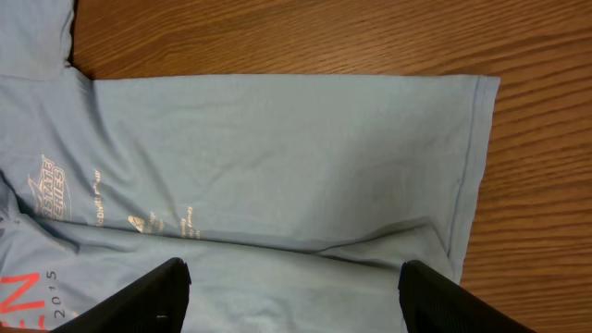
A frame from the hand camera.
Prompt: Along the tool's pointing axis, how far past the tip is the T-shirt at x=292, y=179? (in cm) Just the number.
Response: 18.0

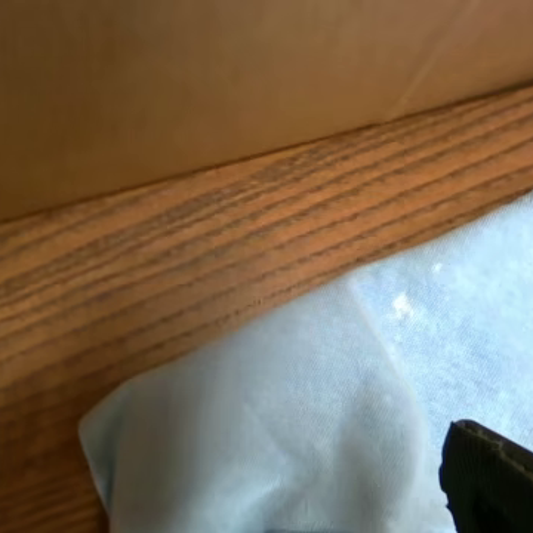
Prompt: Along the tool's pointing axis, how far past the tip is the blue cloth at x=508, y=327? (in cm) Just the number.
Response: 6.6

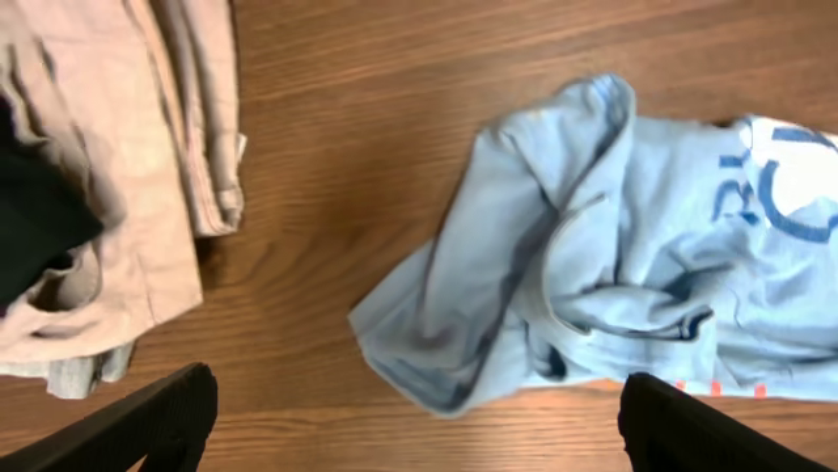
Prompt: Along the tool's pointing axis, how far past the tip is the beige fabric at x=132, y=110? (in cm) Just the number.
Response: 15.4

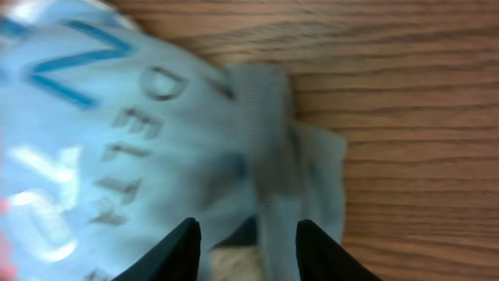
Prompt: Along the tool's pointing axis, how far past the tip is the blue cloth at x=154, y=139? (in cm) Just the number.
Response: 1.7

